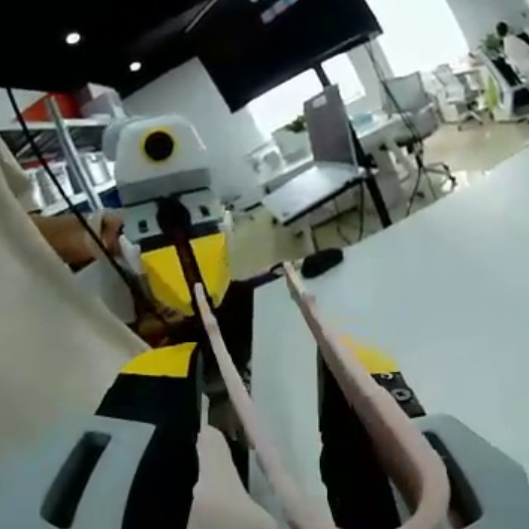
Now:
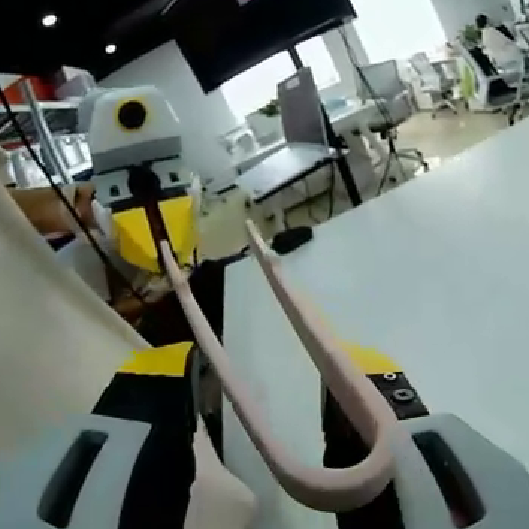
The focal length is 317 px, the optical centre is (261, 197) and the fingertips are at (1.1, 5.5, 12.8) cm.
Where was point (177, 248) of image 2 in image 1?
[211, 291]
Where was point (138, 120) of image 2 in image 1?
[165, 151]
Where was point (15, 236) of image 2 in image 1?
[41, 269]
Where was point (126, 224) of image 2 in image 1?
[156, 265]
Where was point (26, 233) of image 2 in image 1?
[52, 265]
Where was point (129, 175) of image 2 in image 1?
[158, 208]
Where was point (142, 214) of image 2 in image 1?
[173, 253]
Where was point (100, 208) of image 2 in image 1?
[129, 244]
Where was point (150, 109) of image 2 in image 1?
[177, 140]
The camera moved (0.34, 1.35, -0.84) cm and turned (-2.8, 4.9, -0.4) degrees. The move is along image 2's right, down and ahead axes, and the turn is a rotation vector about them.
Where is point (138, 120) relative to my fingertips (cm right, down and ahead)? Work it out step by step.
Match in image 1: (165, 151)
Lens distortion: too large to triangulate
Estimated depth ≈ 23.3 cm
Right of the camera ≈ -9.8 cm
Down from the camera ≈ -6.2 cm
Offset = (right, down, depth) − fingertips = (-9.8, -6.2, 23.3) − (1.1, 5.5, 12.8) = (-10.9, -11.7, 10.5) cm
Is that point where the fingertips would close? no
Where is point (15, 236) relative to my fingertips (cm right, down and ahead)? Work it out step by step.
Match in image 1: (41, 269)
Lens distortion: too large to triangulate
Estimated depth ≈ 22.9 cm
Right of the camera ≈ -23.0 cm
Down from the camera ≈ 3.7 cm
Offset = (right, down, depth) − fingertips = (-23.0, 3.7, 22.9) − (1.1, 5.5, 12.8) = (-24.1, -1.8, 10.1) cm
Is that point where the fingertips would close? no
